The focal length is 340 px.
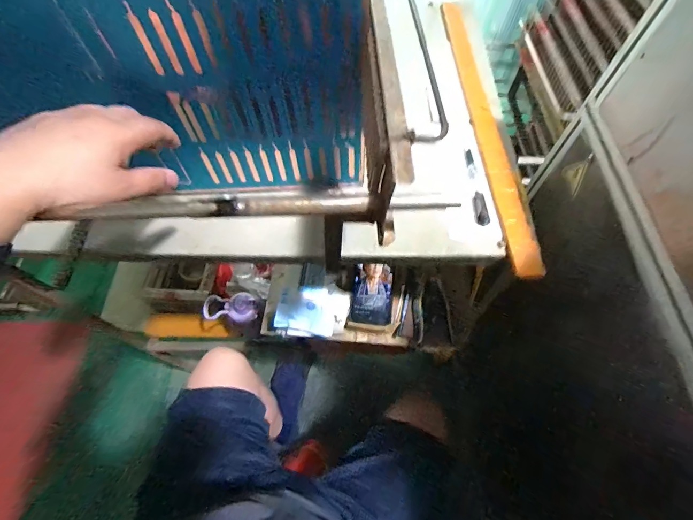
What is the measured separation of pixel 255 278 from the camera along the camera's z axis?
0.803 metres

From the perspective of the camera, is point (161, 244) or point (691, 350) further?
point (161, 244)

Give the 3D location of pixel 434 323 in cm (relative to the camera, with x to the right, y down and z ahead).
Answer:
(16.0, 11.7, 61.9)

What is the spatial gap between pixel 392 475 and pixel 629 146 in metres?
0.539

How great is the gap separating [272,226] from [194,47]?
0.692 feet

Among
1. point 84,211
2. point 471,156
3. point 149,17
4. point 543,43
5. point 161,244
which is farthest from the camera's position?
point 543,43

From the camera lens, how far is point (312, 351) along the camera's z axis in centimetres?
106.3

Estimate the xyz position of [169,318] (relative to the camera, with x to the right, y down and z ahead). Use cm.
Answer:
(-44.4, 14.6, 85.2)

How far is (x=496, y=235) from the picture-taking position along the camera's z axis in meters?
0.433

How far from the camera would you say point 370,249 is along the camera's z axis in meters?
0.434

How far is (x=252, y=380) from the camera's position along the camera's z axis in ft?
2.291

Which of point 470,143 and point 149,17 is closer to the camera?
point 149,17

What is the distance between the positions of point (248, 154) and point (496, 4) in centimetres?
131.1

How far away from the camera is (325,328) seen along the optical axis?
0.593 meters

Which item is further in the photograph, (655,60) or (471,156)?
(471,156)

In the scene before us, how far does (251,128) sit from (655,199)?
43.2cm

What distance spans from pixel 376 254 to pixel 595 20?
0.676 m

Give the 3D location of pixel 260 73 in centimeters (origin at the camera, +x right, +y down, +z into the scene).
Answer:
(-9.0, -19.7, 35.7)

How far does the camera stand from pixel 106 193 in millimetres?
278

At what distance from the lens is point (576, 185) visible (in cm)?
45.6

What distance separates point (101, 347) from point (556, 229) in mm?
1232

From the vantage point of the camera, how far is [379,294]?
60.7 centimetres

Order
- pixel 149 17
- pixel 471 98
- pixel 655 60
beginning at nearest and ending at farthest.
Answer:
pixel 149 17 < pixel 655 60 < pixel 471 98
